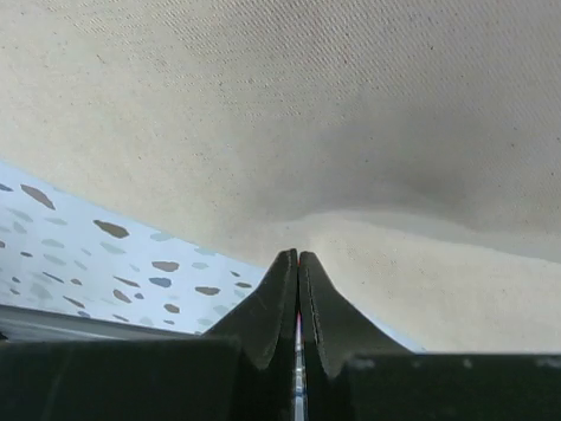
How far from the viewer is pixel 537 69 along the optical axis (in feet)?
0.342

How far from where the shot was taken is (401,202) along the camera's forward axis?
0.148 m

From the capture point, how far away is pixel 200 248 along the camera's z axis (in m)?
0.247

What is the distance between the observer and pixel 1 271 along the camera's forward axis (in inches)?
14.55

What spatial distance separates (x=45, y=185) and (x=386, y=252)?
0.565ft

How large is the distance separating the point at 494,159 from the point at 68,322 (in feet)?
1.430

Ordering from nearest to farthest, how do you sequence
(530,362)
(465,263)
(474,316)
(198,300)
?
1. (530,362)
2. (465,263)
3. (474,316)
4. (198,300)

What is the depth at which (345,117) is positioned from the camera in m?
0.123

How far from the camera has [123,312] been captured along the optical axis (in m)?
0.373

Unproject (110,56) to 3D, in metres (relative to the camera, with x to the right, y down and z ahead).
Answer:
(-0.046, -0.042, 0.128)

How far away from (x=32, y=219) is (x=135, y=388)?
278mm

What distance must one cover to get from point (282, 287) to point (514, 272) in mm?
106

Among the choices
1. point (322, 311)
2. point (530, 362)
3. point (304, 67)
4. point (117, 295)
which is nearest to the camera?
point (530, 362)

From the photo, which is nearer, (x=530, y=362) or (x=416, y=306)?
(x=530, y=362)

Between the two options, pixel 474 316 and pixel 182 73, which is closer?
pixel 182 73

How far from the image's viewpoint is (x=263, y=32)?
0.111 meters

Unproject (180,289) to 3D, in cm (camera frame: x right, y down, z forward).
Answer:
(-6.3, 5.0, 29.9)

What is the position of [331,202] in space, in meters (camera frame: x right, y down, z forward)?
(0.017, -0.003, 0.156)

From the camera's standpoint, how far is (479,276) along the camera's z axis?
0.175 metres

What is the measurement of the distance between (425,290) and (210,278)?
13.1 centimetres

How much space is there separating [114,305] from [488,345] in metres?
0.271

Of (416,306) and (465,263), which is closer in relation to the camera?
(465,263)

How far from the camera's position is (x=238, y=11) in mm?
108
